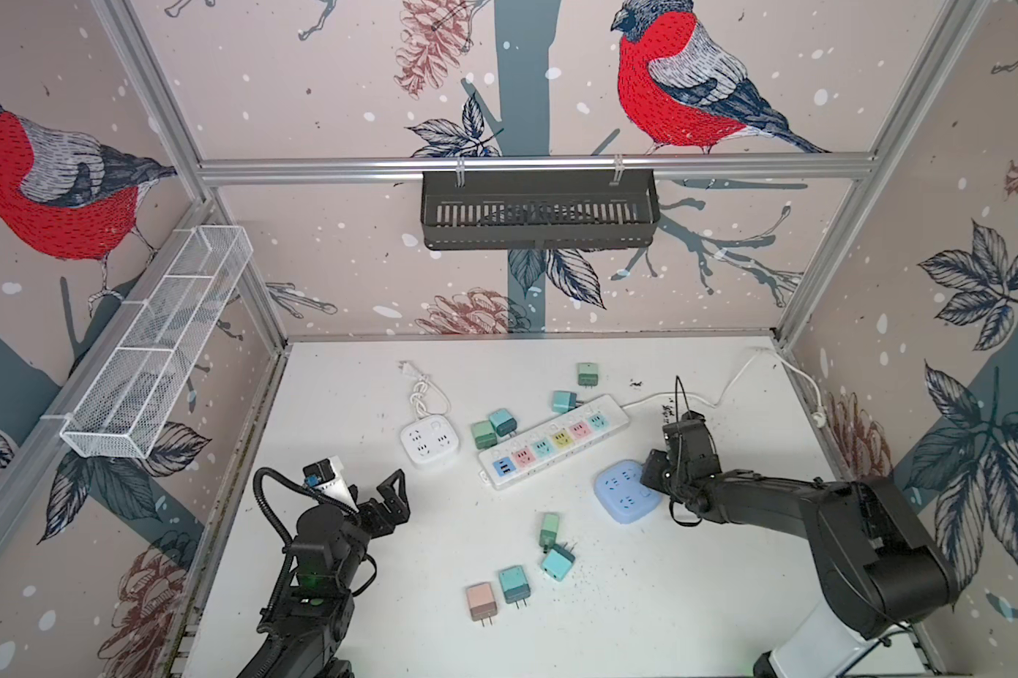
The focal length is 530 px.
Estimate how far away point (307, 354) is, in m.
1.225
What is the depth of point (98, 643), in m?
0.742
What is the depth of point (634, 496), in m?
0.940
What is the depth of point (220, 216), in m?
1.005
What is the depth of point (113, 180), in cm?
78.5
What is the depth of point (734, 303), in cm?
122.1
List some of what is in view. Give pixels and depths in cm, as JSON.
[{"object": "teal plug adapter front", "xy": [517, 589], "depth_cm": 84.2}, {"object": "teal plug adapter", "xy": [504, 424], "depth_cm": 105.5}, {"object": "pink plug adapter", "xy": [482, 604], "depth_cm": 83.3}, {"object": "white mesh shelf", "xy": [107, 422], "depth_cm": 70.1}, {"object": "black wire basket", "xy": [479, 213], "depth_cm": 107.9}, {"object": "teal plug adapter by strip", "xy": [562, 401], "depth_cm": 109.0}]
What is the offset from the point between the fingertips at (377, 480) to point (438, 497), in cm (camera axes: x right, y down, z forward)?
8.4, 5.3, 11.1
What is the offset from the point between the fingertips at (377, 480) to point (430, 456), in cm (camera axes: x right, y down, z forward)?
6.7, -2.0, 13.8
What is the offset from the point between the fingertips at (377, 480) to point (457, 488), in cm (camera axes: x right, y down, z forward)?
11.9, 3.9, 12.1
